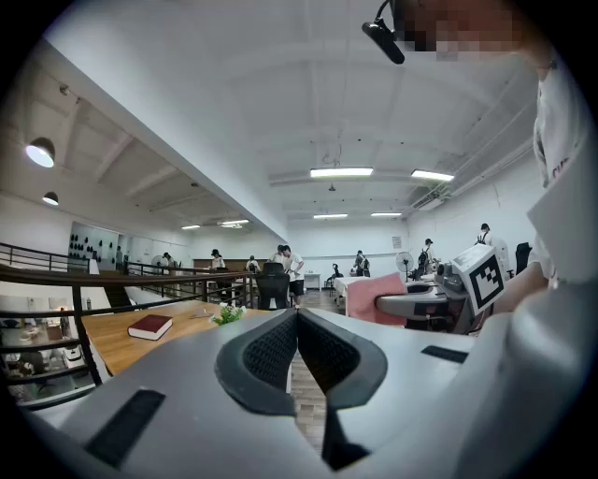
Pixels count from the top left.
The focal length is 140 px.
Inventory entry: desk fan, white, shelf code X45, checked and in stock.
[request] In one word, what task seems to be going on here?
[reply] Unclear
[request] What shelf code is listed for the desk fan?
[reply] The shelf code listed for the desk fan is X45.
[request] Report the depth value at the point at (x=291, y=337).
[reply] 0.09 metres
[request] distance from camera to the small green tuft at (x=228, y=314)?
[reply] 0.55 metres
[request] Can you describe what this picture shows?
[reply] A wide fisheye view from a gripper shows a large white room with tables, a railing and several people standing around in the background.
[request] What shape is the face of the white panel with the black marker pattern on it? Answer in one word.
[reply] Square
